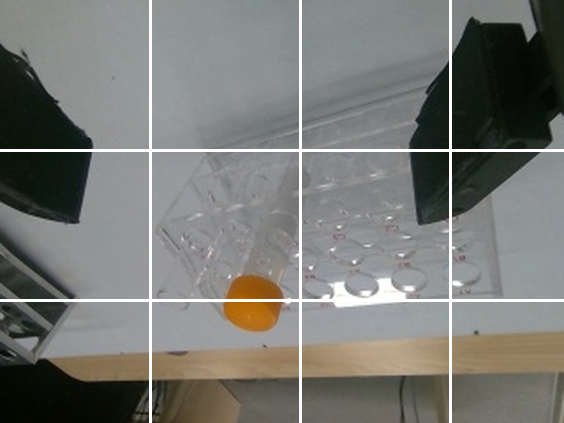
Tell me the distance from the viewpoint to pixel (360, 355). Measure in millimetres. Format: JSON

{"answer_mm": 406}

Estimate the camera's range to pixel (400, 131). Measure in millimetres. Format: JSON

{"answer_mm": 189}

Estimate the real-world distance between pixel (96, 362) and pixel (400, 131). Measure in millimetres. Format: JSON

{"answer_mm": 552}

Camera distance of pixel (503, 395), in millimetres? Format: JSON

{"answer_mm": 1651}

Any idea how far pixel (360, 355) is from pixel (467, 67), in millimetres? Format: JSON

{"answer_mm": 388}

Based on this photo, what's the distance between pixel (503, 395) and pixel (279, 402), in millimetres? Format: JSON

{"answer_mm": 1136}

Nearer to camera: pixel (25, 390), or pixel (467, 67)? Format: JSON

{"answer": "pixel (467, 67)"}

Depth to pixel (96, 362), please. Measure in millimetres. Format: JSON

{"answer_mm": 553}

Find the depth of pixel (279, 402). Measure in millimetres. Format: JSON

{"answer_mm": 2144}

